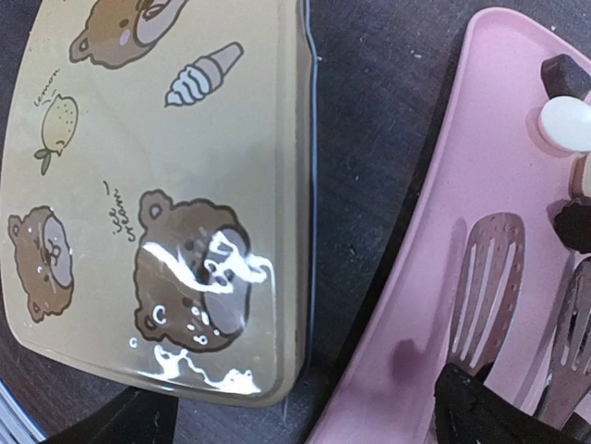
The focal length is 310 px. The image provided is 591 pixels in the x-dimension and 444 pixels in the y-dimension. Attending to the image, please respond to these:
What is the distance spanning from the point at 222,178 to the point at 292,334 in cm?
3.9

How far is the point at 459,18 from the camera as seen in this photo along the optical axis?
13.2 cm

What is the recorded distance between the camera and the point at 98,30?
0.08 meters

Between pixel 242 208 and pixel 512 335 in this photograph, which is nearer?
pixel 242 208

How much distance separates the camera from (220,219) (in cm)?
7.0

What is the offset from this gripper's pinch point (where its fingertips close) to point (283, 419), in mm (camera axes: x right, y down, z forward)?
(-9, 35, 29)

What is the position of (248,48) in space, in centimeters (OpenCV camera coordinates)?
(-1.3, -4.4, 7.2)

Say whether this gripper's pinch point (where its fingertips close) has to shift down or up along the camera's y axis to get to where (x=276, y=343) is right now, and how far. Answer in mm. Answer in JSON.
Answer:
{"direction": "up", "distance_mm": 26}

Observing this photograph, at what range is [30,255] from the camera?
0.07 metres

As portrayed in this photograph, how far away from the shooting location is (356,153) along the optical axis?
5.08 inches

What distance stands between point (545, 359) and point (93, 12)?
0.25 m

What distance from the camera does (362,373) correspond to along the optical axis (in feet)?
0.39

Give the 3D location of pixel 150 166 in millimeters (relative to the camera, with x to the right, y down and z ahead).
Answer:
(-38, -14, 73)

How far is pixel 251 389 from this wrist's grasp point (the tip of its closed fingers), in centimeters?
3.0

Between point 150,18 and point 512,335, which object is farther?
point 512,335

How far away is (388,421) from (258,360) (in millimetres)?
88

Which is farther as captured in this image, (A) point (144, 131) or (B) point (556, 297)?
(B) point (556, 297)

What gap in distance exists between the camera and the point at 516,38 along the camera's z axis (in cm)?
12.5

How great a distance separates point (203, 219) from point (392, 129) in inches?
3.71

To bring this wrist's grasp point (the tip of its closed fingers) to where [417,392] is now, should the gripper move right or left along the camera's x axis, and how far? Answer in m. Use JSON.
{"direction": "right", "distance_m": 0.050}

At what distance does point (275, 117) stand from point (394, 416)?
12.9 cm

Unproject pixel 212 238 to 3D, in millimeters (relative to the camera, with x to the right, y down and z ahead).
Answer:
(-20, 4, 70)

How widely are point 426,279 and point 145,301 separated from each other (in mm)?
103

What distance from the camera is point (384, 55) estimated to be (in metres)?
0.13

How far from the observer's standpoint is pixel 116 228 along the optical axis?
7.3 cm
